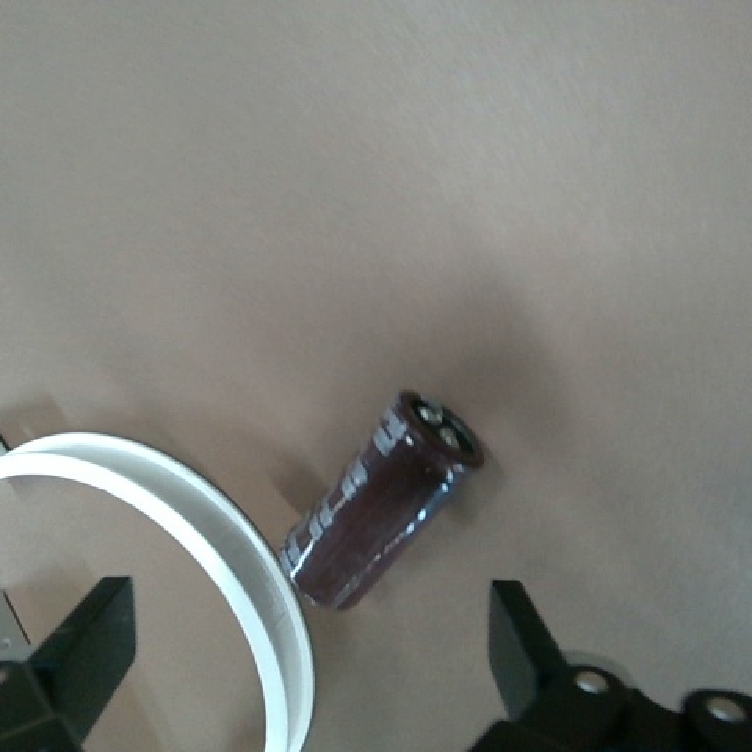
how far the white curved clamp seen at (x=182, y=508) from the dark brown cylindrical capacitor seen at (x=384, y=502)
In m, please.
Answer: 0.070
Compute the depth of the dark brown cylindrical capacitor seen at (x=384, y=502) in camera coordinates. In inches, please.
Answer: 6.3
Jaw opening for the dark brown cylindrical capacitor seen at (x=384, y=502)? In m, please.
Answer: 0.025
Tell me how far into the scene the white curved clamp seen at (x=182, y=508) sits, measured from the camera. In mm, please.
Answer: 191
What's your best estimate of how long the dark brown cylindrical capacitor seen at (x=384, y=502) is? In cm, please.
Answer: 6.5
